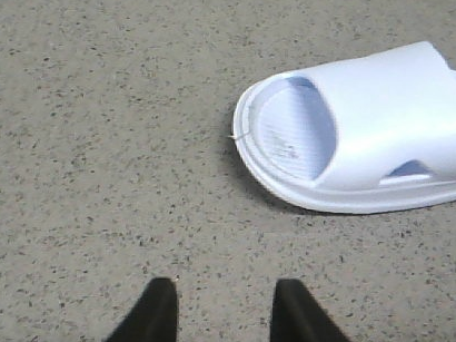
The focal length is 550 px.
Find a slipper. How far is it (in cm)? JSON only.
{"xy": [389, 130], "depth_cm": 28.0}
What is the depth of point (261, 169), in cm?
28.1
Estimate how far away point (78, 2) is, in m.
0.361
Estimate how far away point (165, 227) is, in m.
0.280
